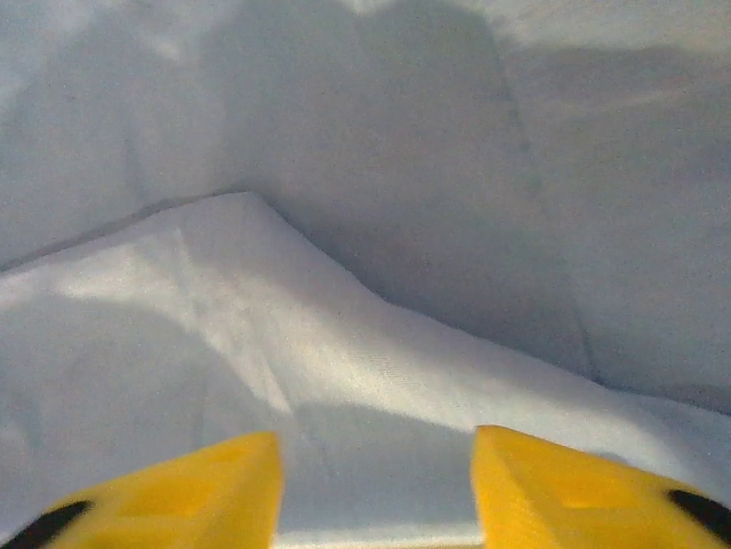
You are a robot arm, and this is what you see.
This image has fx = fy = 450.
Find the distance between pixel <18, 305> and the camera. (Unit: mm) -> around 265 millimetres
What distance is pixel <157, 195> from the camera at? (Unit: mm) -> around 230 millimetres
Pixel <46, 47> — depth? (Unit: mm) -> around 241 millimetres
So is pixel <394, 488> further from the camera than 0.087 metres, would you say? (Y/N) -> Y
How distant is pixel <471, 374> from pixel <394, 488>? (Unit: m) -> around 0.067 metres
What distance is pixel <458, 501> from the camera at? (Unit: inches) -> around 7.5 inches
